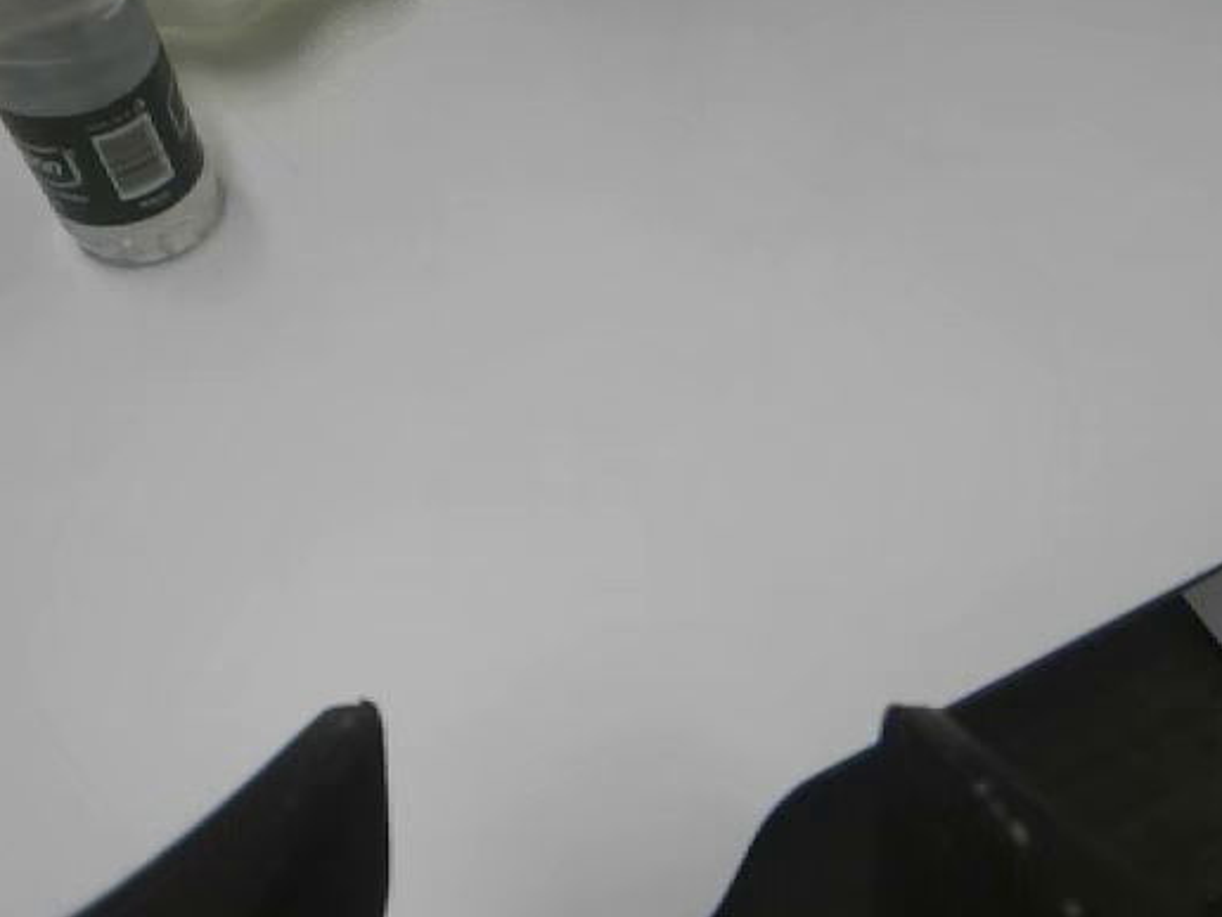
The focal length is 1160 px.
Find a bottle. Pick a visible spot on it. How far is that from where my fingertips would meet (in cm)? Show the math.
Where the fingertips would meet: at (623, 784), depth ≈ 12.0 cm
Bottle: at (50, 27), depth ≈ 35.6 cm
Forward = object depth − fingertip depth = 35.6 − 12.0 = 23.6 cm
Right of the fingertips ≈ -16.9 cm
Down from the fingertips ≈ -16.8 cm
Total distance = √(forward² + right² + down²) = √(23.6² + (-16.9)² + (-16.8)²) = 33.5 cm
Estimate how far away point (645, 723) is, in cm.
35.7
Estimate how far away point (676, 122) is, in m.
0.481
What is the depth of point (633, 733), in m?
0.355
